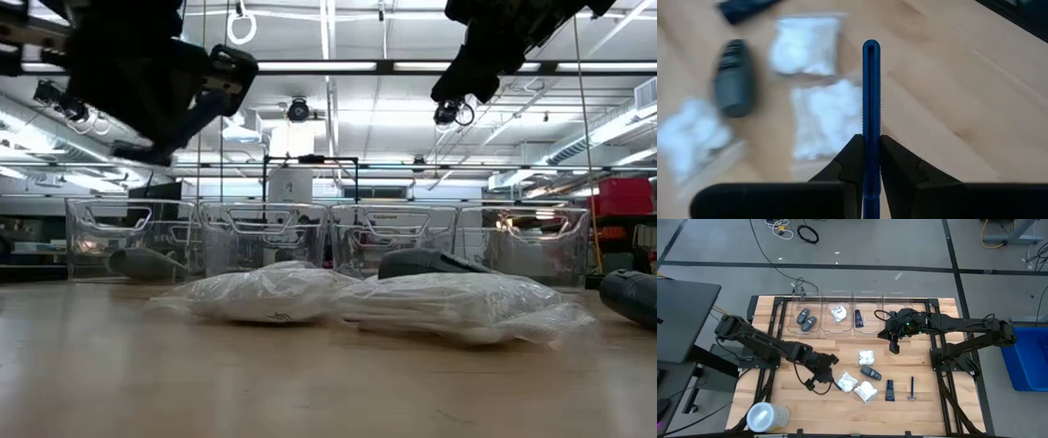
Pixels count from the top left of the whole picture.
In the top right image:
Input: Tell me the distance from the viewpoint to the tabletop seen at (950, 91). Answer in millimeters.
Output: It's roughly 215 millimeters from the lens.
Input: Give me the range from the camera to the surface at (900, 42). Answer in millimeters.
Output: 242 millimeters from the camera.
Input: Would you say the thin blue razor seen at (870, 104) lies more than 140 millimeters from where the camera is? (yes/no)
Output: no
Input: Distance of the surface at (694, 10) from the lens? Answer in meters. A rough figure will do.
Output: That's 0.31 meters.
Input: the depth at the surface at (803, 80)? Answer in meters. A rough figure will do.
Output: The camera is 0.24 meters from the surface at (803, 80).
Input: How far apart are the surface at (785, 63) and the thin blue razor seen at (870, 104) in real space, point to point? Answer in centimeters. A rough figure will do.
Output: I'd say 16 centimeters.
